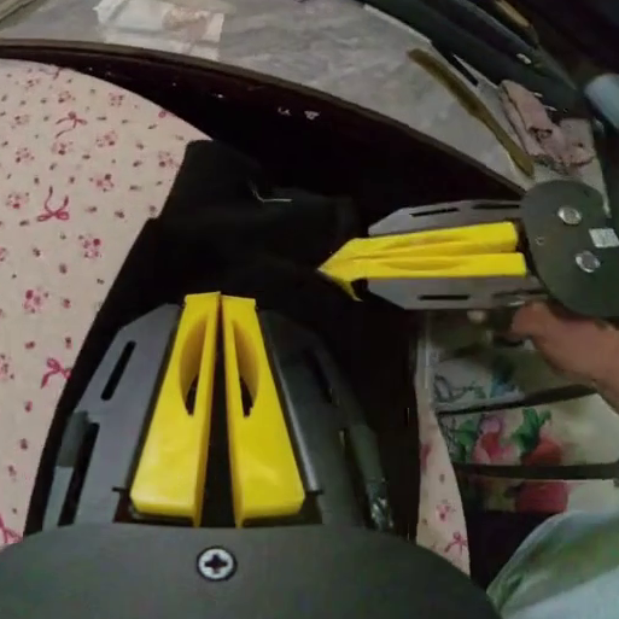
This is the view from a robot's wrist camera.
the surface at column 297, row 17 to the surface at column 11, row 332 straight line ... 0.510 m.
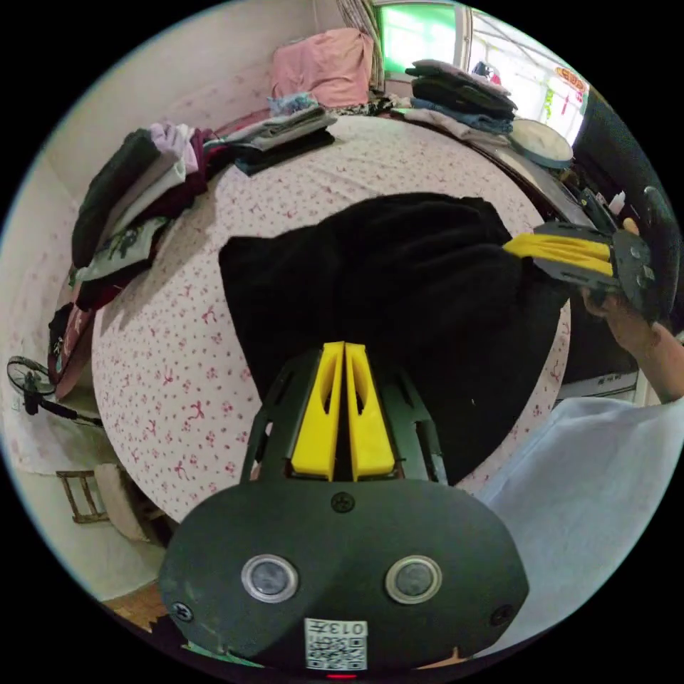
the surface at column 211, row 292 to the surface at column 197, row 382 straight line ... 0.156 m.
